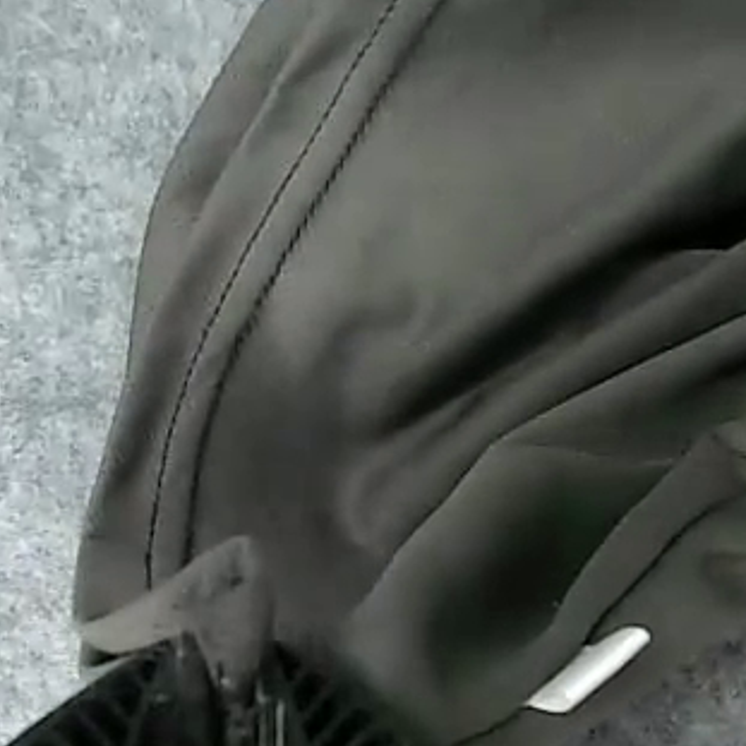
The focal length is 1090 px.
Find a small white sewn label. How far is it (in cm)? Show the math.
Location: (598, 663)
Opposite edges: (543, 709), (640, 627)
Span in pixels = √((640 − 543)² + (709 − 627)²) = 127 px
True span ≈ 2.2 cm
Distance = focal length × true span ÷ span in pixels = 1090 × 2.2 ÷ 127 = 18.9 cm
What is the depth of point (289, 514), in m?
0.196
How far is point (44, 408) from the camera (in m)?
0.217
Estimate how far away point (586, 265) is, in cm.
18.4
